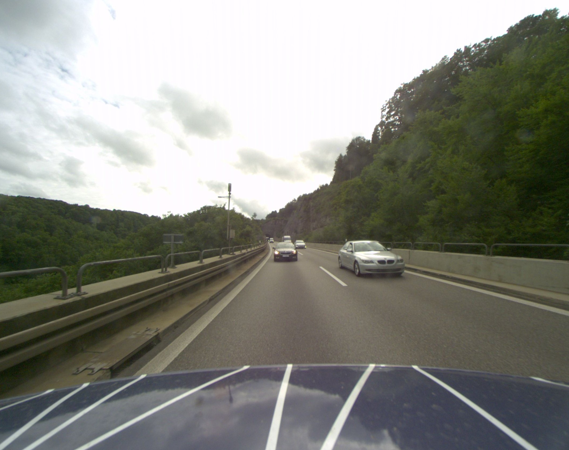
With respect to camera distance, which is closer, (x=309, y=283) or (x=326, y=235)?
(x=309, y=283)

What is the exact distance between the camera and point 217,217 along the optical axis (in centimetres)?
7971

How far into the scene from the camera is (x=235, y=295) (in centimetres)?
757

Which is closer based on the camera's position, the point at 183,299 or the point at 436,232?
the point at 183,299

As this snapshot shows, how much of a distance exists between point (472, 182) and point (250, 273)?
11447 mm

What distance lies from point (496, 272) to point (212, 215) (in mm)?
77503

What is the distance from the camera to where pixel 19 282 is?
135 feet

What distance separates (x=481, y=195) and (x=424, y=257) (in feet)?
12.9

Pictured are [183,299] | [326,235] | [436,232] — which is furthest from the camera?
[326,235]

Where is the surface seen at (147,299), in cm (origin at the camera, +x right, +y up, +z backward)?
(-243, -133, -429)

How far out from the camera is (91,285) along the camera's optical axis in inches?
1982

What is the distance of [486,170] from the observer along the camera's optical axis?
13.9 metres

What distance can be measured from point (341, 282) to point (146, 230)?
72.1m

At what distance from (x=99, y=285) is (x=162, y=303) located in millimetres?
60713

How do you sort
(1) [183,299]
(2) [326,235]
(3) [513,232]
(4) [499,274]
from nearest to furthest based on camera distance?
(1) [183,299], (4) [499,274], (3) [513,232], (2) [326,235]

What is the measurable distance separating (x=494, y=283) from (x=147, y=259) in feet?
213

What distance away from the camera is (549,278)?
552 cm

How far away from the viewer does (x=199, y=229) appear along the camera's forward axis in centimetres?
7031

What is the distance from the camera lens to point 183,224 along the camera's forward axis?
76.4 m

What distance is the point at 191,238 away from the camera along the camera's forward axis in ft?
220

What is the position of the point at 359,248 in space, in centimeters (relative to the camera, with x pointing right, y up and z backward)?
(413, -133, -1324)

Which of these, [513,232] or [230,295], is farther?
[513,232]

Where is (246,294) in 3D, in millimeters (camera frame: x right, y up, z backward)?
(-1226, -2210, -7634)
